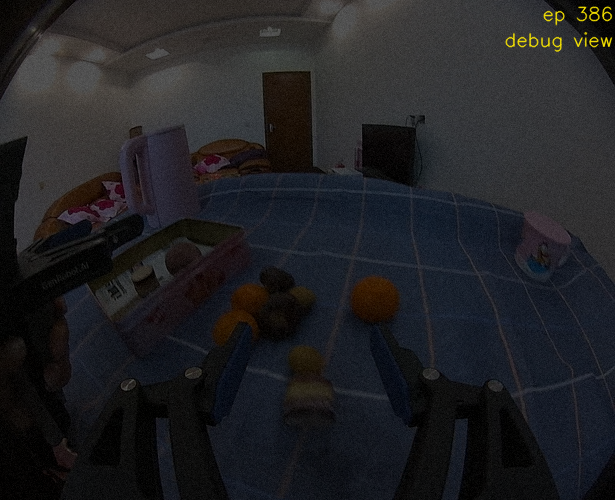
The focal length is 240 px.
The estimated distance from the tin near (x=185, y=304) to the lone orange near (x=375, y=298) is 187 mm.
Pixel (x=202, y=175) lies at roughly 2985 mm from the camera.
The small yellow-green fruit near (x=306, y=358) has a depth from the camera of 162 mm.
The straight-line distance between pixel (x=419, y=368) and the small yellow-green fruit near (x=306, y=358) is 100 mm.
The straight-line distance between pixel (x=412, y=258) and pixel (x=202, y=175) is 3419 mm.
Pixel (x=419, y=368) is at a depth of 76 mm.
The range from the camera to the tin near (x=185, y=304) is 217 mm.
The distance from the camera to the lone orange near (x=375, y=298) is 199 mm.
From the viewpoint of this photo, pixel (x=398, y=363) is 80 mm away.
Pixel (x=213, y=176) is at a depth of 2816 mm.
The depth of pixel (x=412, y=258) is 305 mm.
